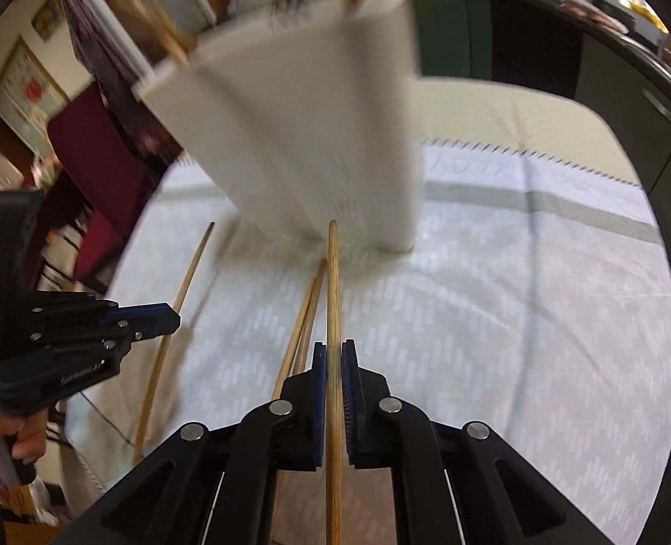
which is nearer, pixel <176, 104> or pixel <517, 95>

pixel <176, 104>

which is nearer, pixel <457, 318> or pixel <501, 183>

pixel <457, 318>

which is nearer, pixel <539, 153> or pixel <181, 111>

pixel <181, 111>

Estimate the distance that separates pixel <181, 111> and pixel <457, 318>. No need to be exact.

20 centimeters

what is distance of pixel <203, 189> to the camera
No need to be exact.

30 centimeters

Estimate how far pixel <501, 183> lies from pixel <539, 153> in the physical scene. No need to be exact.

7 centimeters

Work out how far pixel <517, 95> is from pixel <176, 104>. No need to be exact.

36 centimeters

